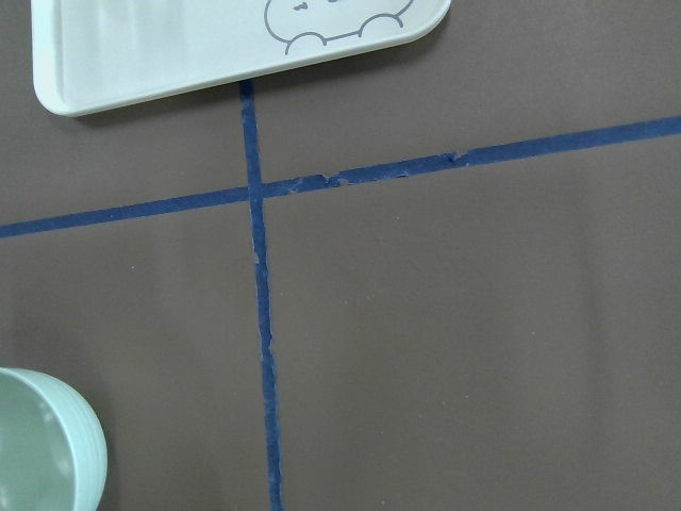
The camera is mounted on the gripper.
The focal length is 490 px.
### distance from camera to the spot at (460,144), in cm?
29.7 centimetres.

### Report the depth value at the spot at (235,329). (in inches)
13.0 inches.

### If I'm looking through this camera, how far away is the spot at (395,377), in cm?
30.1 centimetres.

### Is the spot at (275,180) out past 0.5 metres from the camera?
No.

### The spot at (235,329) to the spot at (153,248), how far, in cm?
8.5 centimetres.

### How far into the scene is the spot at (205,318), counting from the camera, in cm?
33.6 centimetres.

